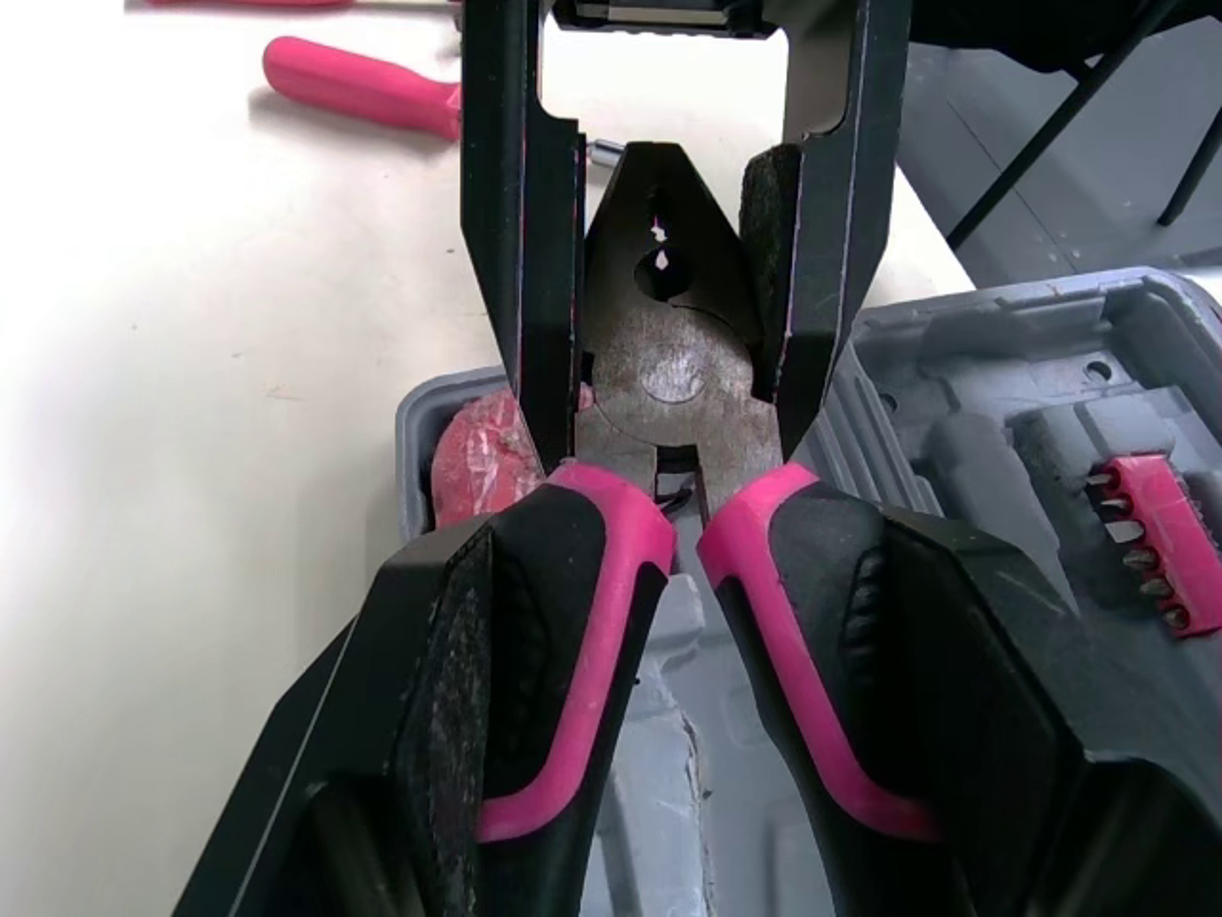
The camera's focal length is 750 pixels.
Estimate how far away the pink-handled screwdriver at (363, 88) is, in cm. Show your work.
Real size ≈ 2.3 cm
Edges: (355, 119), (371, 58)
Size in the image = √((371 - 355)² + (119 - 58)²) = 63 px
Distance = focal length · real size / size in the image = 750 · 2.3 / 63 = 27.4 cm
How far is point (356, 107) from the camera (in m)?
0.283
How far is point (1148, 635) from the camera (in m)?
0.181
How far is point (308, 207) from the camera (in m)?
0.265
